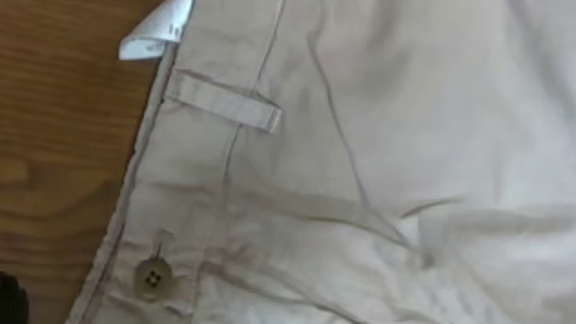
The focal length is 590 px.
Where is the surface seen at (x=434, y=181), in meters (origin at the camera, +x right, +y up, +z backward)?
(0.075, -0.009, -0.303)

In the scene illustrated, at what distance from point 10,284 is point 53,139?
203mm

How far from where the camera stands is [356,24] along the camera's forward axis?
0.290m

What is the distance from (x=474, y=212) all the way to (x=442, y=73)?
0.074 m

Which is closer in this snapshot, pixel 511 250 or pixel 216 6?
pixel 216 6

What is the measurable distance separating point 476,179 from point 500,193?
0.049ft

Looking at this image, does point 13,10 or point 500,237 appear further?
point 500,237

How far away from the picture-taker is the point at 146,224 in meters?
0.290

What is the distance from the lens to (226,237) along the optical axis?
296 mm

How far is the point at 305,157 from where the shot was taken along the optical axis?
11.61 inches

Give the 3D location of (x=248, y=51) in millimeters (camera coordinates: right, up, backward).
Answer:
(-19, 54, -288)

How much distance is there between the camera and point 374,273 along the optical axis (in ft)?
0.987

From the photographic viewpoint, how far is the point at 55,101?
283mm

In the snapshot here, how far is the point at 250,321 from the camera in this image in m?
0.298

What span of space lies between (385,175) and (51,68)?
6.69 inches

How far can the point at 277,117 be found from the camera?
0.291 meters

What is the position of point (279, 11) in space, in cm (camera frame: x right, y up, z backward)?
(-0.4, 7.4, -28.6)

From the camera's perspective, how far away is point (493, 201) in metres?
0.307

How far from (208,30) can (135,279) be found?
12.5 cm

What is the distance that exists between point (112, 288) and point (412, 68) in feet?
0.594

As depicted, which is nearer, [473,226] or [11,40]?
[11,40]
